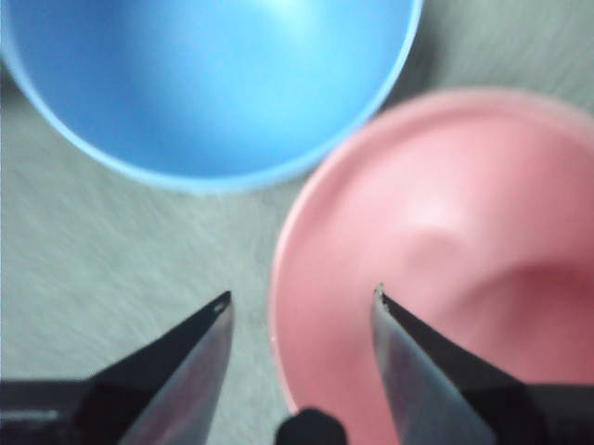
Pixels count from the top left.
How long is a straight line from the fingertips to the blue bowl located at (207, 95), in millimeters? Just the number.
120
